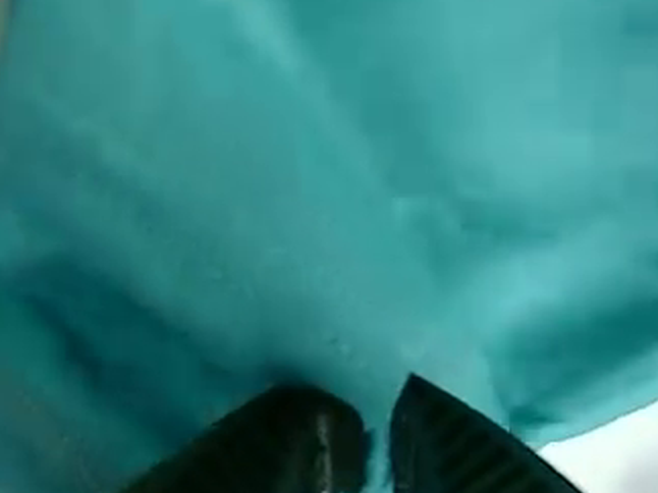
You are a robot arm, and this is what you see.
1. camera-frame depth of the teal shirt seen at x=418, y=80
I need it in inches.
6.9 in
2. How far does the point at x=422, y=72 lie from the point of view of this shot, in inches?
6.9 in
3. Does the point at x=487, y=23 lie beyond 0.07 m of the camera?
Yes
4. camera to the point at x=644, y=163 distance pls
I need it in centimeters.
18.3 cm
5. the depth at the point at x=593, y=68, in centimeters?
17.8 cm
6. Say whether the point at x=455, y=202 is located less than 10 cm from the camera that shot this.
No
